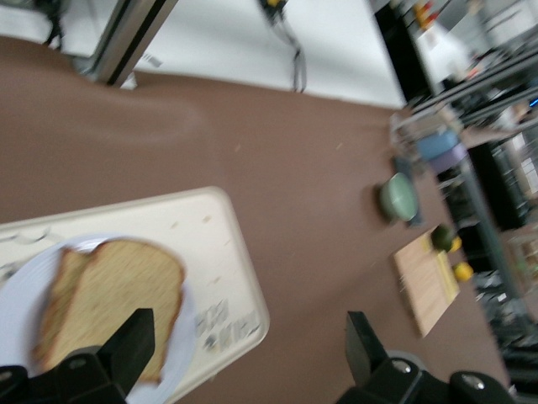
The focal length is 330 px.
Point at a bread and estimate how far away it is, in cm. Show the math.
Location: (73, 261)
Edges: (49, 348), (76, 250)
Size in pixels = √((76 - 49)² + (348 - 250)²) = 102 px
Actual size ≈ 9.8 cm
Depth = focal length · actual size / size in pixels = 330 · 9.8 / 102 = 31.7 cm
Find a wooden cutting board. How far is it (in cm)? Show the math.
Location: (430, 288)
Edges: (410, 242), (441, 313)
Size in pixels = √((441 - 410)² + (313 - 242)²) = 77 px
Actual size ≈ 23.6 cm
Depth = focal length · actual size / size in pixels = 330 · 23.6 / 77 = 101.1 cm
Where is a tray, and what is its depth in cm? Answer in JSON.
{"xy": [193, 222], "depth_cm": 51.6}
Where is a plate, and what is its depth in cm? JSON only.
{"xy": [23, 296], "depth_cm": 33.6}
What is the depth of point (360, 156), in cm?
94.8
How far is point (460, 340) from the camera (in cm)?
105.0
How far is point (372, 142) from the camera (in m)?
1.03
